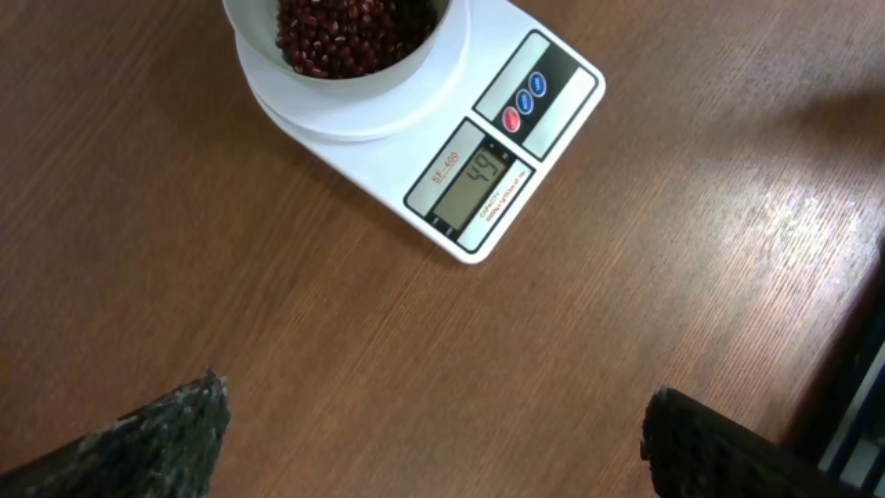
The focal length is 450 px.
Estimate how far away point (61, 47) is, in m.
0.313
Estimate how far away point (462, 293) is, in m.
0.292
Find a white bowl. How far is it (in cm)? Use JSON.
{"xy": [246, 26], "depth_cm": 23.3}
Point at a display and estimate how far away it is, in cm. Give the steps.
Position in the image: (484, 170)
Edges: (446, 221), (494, 155)
Apparent size = √((494 − 446)² + (221 − 155)²) = 82 px
Real size ≈ 5.2 cm
Depth = focal length × real size / apparent size = 450 × 5.2 / 82 = 28.5 cm
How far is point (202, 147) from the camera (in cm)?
30.4
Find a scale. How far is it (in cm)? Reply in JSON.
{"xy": [450, 143], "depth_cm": 28.0}
